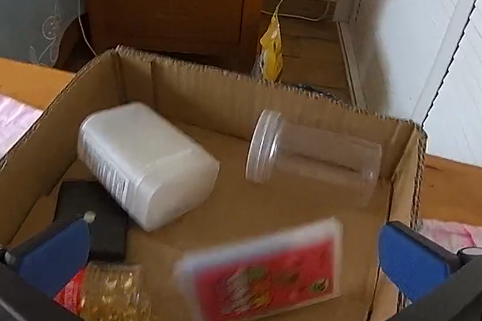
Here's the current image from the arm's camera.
1. camera to the red card pack at pixel (264, 280) distance pls
Measure in mm.
232
2. If I'm looking through this camera, how far away is the white plastic bottle at pixel (148, 165)? Measure in mm.
278
3. What's the actual width across the white plastic bottle at pixel (148, 165)? Measure in mm.
64
